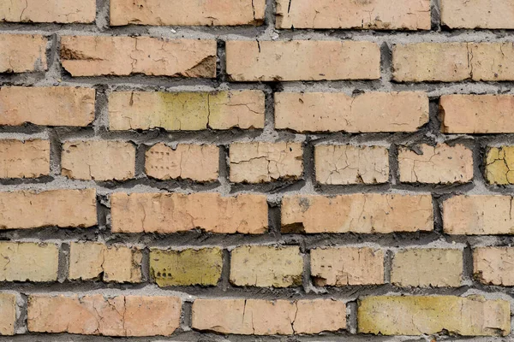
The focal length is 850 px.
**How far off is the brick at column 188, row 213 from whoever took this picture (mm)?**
1374mm.

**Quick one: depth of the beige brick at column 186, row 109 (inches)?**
54.4in.

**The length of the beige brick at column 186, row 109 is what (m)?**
0.251m.

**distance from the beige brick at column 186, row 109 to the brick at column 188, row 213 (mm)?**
168mm.

